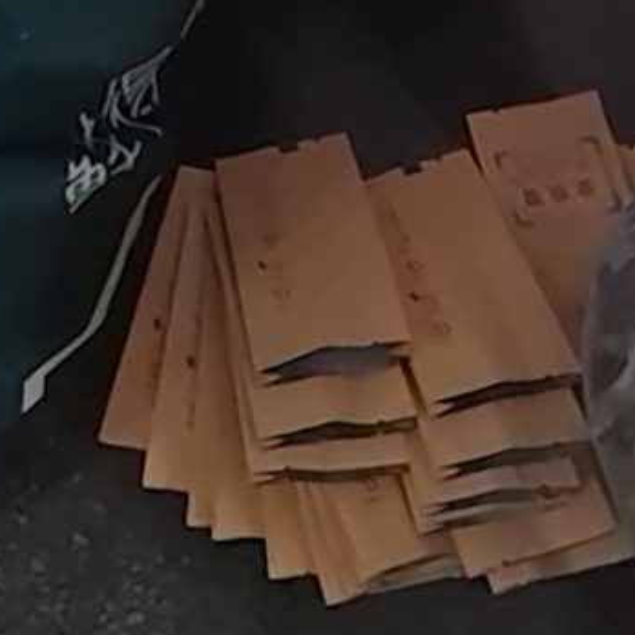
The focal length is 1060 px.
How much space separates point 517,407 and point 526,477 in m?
0.022

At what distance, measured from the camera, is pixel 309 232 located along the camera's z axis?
0.377m

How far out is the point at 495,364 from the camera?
0.341m

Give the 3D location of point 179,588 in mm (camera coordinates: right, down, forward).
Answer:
(-49, 96, 375)

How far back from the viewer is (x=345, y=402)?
34.1 cm

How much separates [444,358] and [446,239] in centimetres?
5.3

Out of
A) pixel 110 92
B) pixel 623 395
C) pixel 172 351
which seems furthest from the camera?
pixel 172 351

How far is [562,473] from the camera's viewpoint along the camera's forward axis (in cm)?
33.6

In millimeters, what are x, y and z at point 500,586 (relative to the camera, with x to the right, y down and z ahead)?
(62, 90, 357)

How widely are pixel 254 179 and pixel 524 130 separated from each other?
105 millimetres

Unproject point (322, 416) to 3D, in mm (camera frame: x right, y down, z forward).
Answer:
(1, 32, 338)

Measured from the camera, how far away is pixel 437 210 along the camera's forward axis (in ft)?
1.285

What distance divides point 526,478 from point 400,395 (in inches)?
1.87

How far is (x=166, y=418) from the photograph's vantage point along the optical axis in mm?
375

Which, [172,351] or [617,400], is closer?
[617,400]

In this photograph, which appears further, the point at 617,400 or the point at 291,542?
the point at 291,542

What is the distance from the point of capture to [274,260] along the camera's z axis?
36.7 cm

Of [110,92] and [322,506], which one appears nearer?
[110,92]

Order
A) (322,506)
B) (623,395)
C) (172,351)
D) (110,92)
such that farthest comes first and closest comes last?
(172,351)
(322,506)
(110,92)
(623,395)

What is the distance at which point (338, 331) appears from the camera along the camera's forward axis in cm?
34.3

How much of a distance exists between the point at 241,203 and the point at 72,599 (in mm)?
154

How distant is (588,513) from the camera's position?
0.352 metres

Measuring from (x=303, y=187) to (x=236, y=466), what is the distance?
0.108 meters
